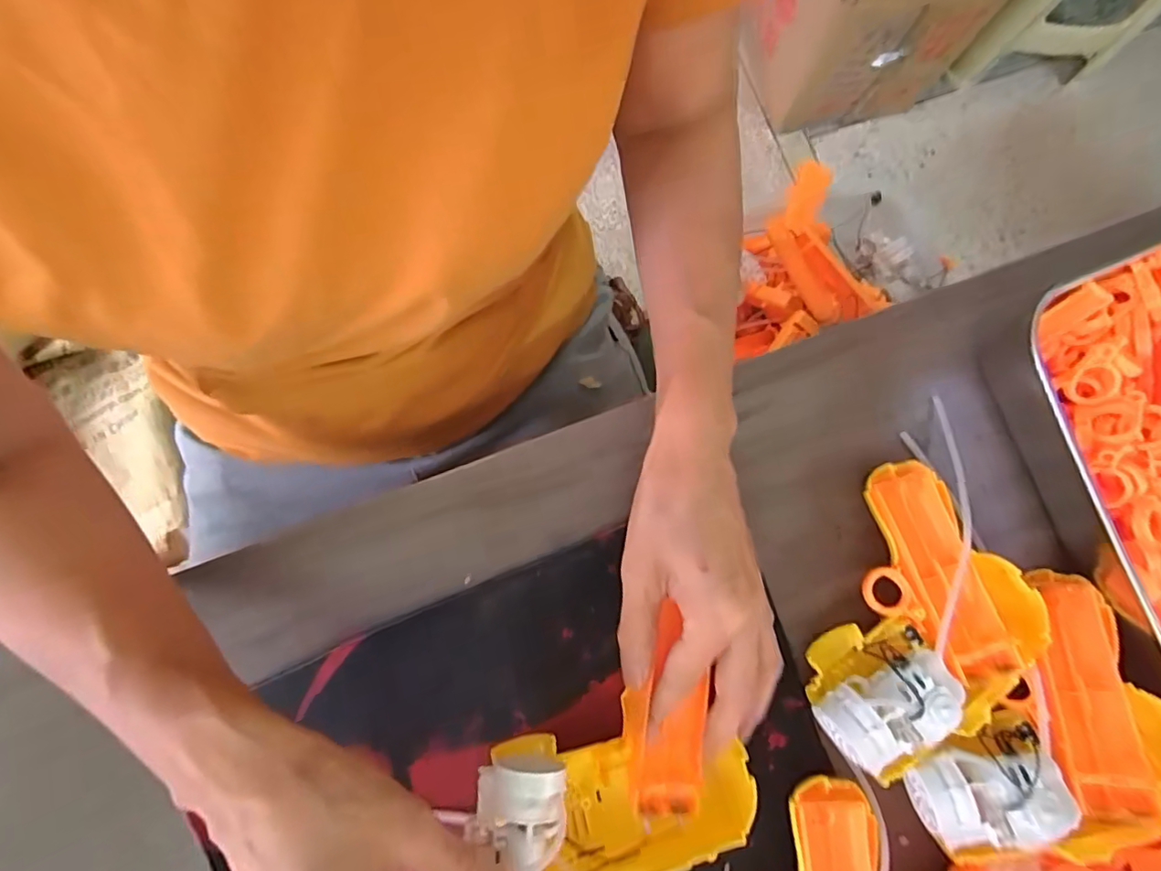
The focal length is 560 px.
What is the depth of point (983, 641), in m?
0.281
